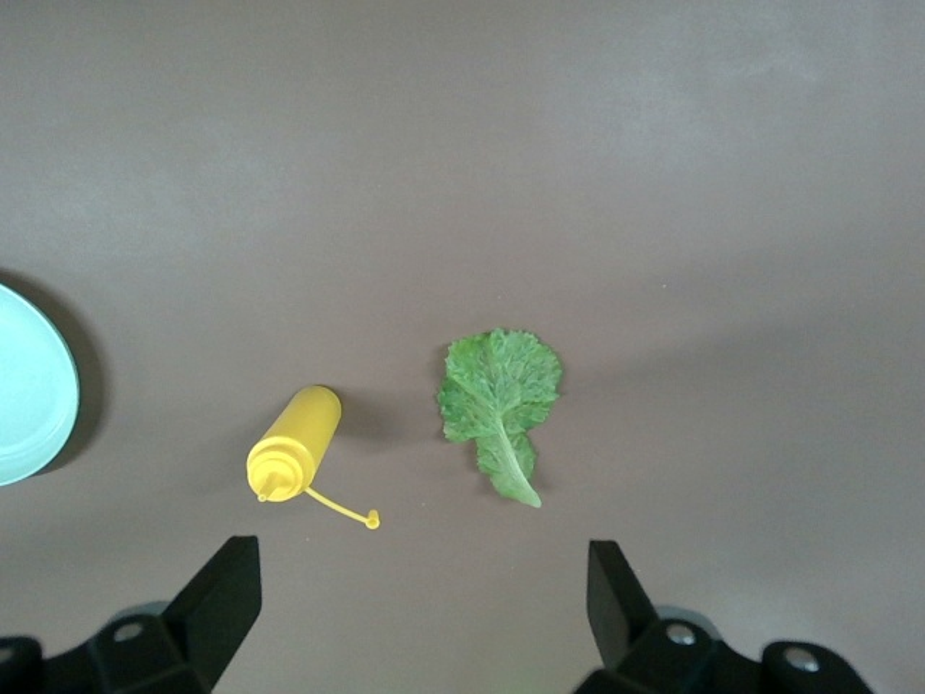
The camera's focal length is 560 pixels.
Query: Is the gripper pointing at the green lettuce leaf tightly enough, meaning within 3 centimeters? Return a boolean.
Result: False
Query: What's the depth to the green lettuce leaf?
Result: Approx. 51.7 centimeters
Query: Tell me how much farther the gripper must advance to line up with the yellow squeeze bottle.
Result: Approx. 21.5 centimeters
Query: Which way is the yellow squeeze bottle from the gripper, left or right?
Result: Left
